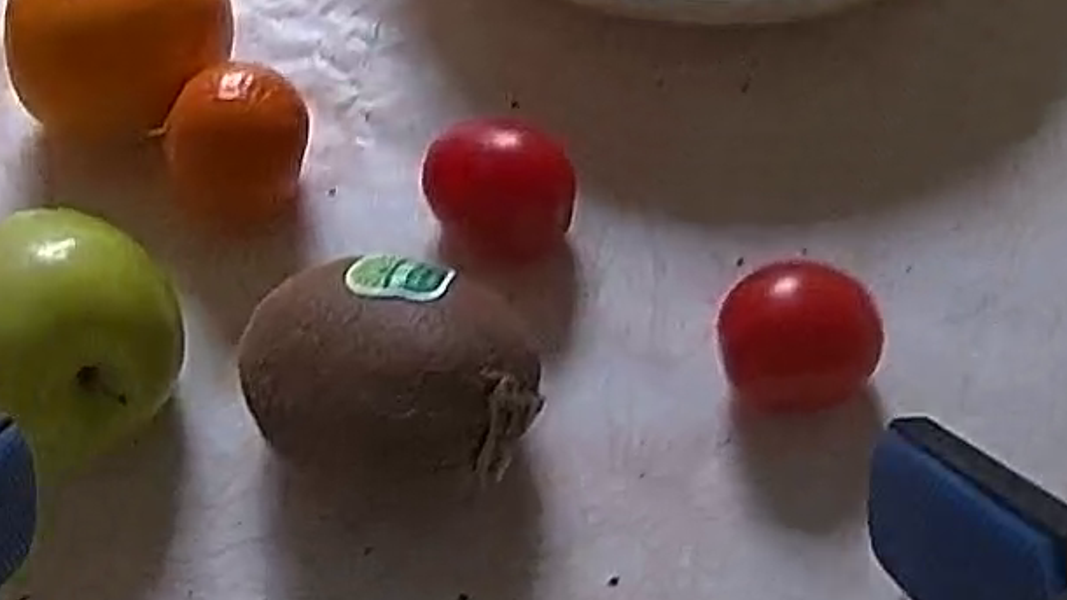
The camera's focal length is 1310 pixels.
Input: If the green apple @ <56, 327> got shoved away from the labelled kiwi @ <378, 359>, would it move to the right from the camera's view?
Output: No
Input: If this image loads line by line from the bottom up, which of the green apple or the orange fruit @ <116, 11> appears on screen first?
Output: The green apple
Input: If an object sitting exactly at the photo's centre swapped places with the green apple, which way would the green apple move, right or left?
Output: Right
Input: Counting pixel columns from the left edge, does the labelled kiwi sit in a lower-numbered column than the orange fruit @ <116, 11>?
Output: No
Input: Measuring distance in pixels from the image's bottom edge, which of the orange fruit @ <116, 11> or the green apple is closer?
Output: The green apple
